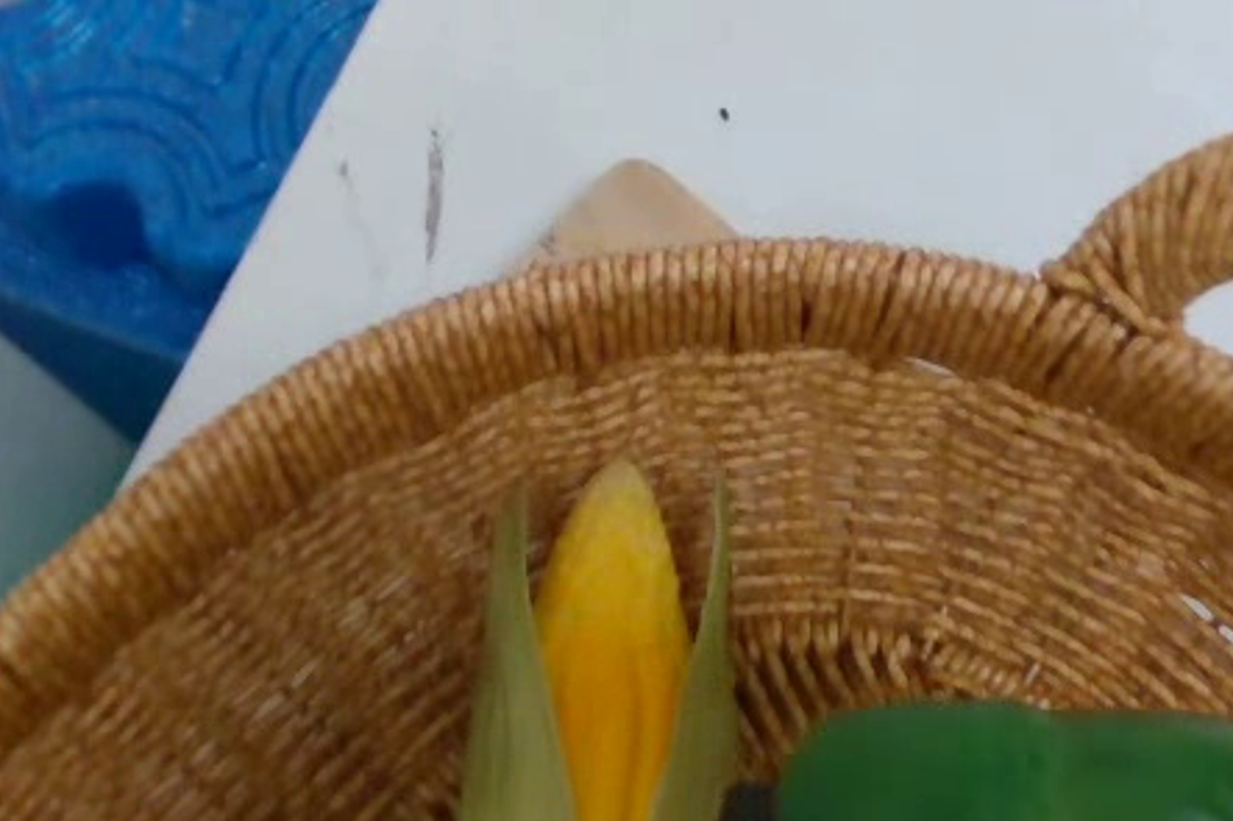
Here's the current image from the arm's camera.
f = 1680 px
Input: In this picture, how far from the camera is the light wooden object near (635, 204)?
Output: about 34.9 centimeters
